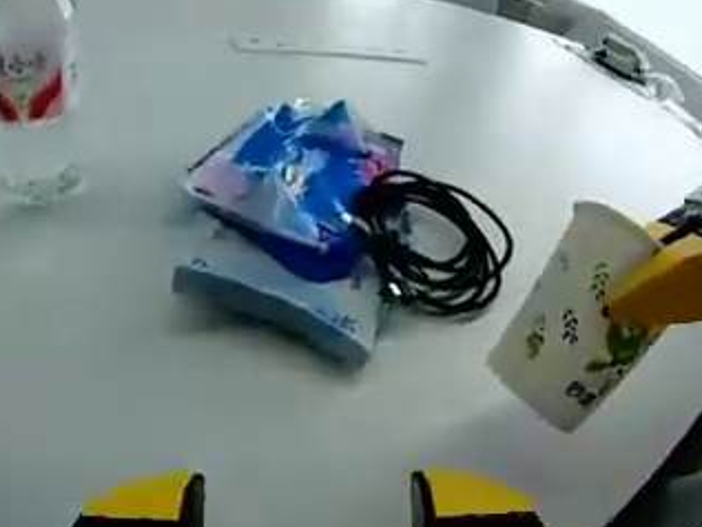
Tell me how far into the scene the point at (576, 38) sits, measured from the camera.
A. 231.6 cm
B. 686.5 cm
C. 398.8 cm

A

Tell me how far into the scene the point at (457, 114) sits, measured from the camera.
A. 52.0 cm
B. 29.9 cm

A

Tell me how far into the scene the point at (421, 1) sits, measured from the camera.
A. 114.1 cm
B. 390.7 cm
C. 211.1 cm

A

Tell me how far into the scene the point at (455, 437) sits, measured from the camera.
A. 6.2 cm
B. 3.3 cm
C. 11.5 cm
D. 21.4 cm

D

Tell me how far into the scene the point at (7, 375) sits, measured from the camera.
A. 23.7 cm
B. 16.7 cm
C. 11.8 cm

B

